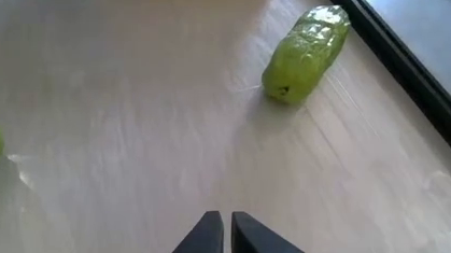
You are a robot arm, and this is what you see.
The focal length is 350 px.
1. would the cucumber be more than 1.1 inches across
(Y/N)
Y
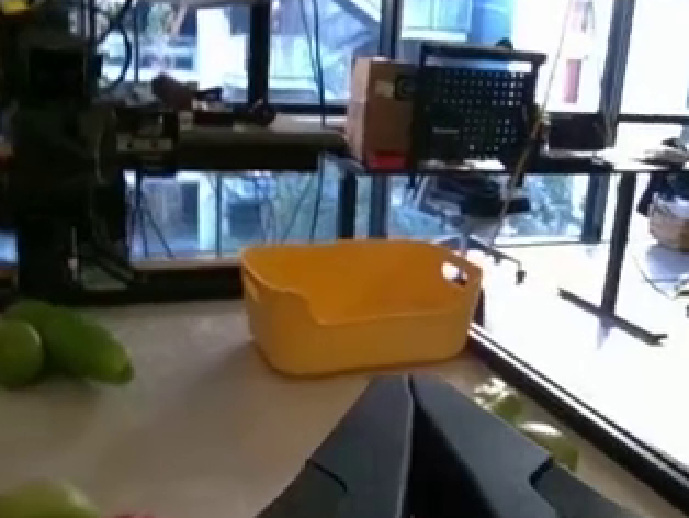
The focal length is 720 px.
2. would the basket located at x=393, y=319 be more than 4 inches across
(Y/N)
Y
